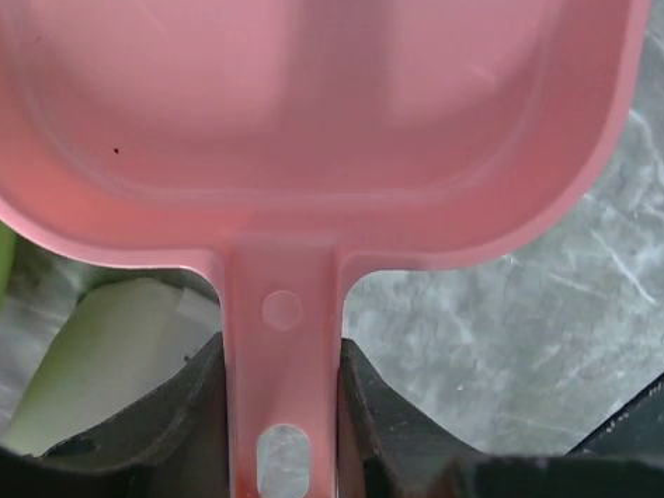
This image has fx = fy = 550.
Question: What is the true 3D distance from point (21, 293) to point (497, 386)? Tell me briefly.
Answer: About 0.240 m, straight-line.

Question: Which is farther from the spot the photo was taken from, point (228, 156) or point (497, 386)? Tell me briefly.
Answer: Point (497, 386) is more distant.

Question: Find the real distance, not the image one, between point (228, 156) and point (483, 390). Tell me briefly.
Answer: Around 0.201 m, point to point.

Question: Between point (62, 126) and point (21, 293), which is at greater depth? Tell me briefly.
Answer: That would be point (21, 293).

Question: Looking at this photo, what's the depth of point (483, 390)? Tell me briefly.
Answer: Looks like 0.279 m.

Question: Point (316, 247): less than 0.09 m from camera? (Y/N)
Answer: N

